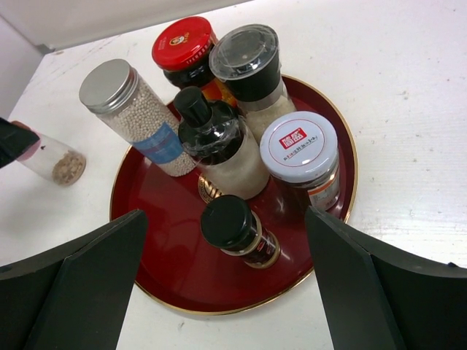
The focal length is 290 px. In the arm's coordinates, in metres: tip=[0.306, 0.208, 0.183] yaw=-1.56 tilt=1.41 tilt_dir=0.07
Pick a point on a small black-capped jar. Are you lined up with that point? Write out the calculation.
Small black-capped jar: pixel (232, 229)
Going straight down, the gripper lands at: (290, 273)
Gap right in the picture ≈ -0.018 m
Gap up in the picture ≈ 0.012 m
Picture right, in the arm's axes = (cos(yaw), sin(yaw)) = (cos(-1.56), sin(-1.56)) = (0.011, -1.000)
Picture up, in the arm's axes = (-sin(yaw), cos(yaw)) = (1.000, 0.011)
Move = gap right × picture right + gap up × picture up = -0.018 × (0.011, -1.000) + 0.012 × (1.000, 0.011) = (0.012, 0.018) m
Target = tip + move = (0.306, 0.208) + (0.012, 0.018) = (0.318, 0.226) m
Distance to move = √(0.012² + 0.018²) = 0.022 m
Lined up (within 0.02 m)? 0.022 ≥ 0.02, so no
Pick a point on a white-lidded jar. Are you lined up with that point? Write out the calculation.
White-lidded jar: pixel (299, 149)
Going straight down, the gripper lands at: (290, 273)
Gap right in the picture ≈ 0.036 m
Gap up in the picture ≈ 0.073 m
Picture right, in the arm's axes = (cos(yaw), sin(yaw)) = (cos(-1.56), sin(-1.56)) = (0.011, -1.000)
Picture up, in the arm's axes = (-sin(yaw), cos(yaw)) = (1.000, 0.011)
Move = gap right × picture right + gap up × picture up = 0.036 × (0.011, -1.000) + 0.073 × (1.000, 0.011) = (0.073, -0.035) m
Target = tip + move = (0.306, 0.208) + (0.073, -0.035) = (0.379, 0.173) m
Distance to move = √(0.073² + (-0.035)²) = 0.081 m
Lined up (within 0.02 m)? 0.081 ≥ 0.02, so no
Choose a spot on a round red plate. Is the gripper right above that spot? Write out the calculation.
Round red plate: pixel (184, 273)
Going straight down, the gripper lands at: (290, 273)
Gap right in the picture ≈ -0.117 m
Gap up in the picture ≈ 0.010 m
Picture right, in the arm's axes = (cos(yaw), sin(yaw)) = (cos(-1.56), sin(-1.56)) = (0.011, -1.000)
Picture up, in the arm's axes = (-sin(yaw), cos(yaw)) = (1.000, 0.011)
Move = gap right × picture right + gap up × picture up = -0.117 × (0.011, -1.000) + 0.010 × (1.000, 0.011) = (0.009, 0.117) m
Target = tip + move = (0.306, 0.208) + (0.009, 0.117) = (0.315, 0.325) m
Distance to move = √(0.009² + 0.117²) = 0.117 m
Lined up (within 0.02 m)? 0.117 ≥ 0.02, so no
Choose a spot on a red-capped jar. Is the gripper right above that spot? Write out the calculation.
Red-capped jar: pixel (182, 49)
Going straight down, the gripper lands at: (290, 273)
Gap right in the picture ≈ -0.052 m
Gap up in the picture ≈ 0.182 m
Picture right, in the arm's axes = (cos(yaw), sin(yaw)) = (cos(-1.56), sin(-1.56)) = (0.011, -1.000)
Picture up, in the arm's axes = (-sin(yaw), cos(yaw)) = (1.000, 0.011)
Move = gap right × picture right + gap up × picture up = -0.052 × (0.011, -1.000) + 0.182 × (1.000, 0.011) = (0.181, 0.054) m
Target = tip + move = (0.306, 0.208) + (0.181, 0.054) = (0.487, 0.262) m
Distance to move = √(0.181² + 0.054²) = 0.189 m
Lined up (within 0.02 m)? 0.189 ≥ 0.02, so no
